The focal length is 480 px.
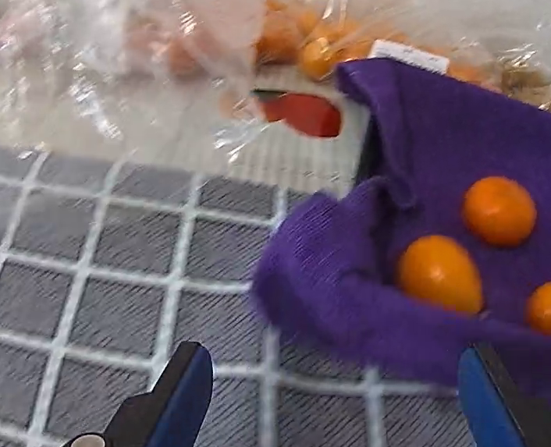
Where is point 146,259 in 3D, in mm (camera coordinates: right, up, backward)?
(-57, -16, -207)

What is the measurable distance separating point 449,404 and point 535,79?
0.288 meters

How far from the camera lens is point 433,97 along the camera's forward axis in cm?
30.0

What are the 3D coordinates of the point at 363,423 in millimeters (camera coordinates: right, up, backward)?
(32, -75, -167)

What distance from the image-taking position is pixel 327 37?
33.7 centimetres

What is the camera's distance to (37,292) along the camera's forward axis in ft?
0.616

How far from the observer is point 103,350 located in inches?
6.90

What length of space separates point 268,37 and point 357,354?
0.260 m

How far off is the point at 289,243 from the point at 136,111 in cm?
12.5

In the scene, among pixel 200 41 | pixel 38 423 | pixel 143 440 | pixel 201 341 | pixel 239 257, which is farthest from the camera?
pixel 200 41

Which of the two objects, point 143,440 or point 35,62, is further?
point 35,62

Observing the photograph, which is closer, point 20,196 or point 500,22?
point 20,196

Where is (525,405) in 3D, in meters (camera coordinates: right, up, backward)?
(0.047, -0.035, -0.079)

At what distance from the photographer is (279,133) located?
295mm

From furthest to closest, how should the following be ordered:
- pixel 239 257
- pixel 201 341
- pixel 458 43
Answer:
pixel 458 43
pixel 239 257
pixel 201 341

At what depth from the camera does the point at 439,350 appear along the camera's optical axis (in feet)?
0.555

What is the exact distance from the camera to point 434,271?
0.617 ft

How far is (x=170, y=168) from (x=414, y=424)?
16.6 centimetres

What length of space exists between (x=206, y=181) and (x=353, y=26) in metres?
0.184

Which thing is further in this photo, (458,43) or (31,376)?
(458,43)

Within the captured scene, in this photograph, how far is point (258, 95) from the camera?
327mm

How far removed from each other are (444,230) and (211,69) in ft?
0.491

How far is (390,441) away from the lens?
0.163 meters
